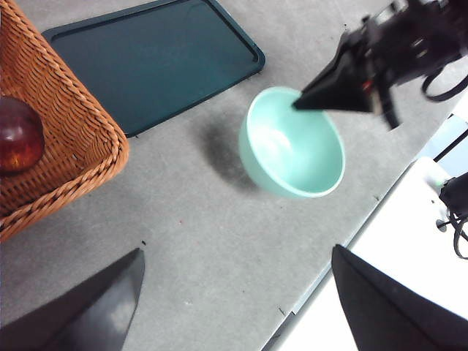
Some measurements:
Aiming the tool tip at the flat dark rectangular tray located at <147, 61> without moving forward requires 4.7 inches left and 2.3 inches up.
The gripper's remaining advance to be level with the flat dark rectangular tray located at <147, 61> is 13.5 inches.
